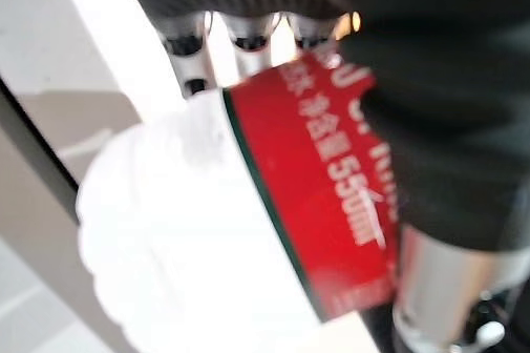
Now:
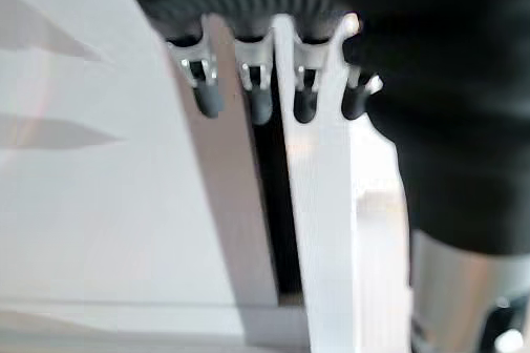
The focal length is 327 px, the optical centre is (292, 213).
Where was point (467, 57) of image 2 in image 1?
on the gripper
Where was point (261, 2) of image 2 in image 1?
on the gripper
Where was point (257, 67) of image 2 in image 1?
moved
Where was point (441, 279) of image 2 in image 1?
on the gripper
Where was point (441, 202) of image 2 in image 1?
on the gripper
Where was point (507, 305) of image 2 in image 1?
on the gripper
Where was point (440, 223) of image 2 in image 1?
on the gripper
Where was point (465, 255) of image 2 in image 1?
on the gripper
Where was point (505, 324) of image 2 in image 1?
on the gripper
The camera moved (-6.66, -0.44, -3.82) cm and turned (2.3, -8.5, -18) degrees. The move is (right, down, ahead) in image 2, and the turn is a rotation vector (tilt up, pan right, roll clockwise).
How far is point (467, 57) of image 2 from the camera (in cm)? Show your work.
In image 1: it moves with the camera, so can't triangulate
Depth ≈ 4.3 cm
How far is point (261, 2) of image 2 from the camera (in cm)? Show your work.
In image 1: it moves with the camera, so can't triangulate
Depth ≈ 6.7 cm
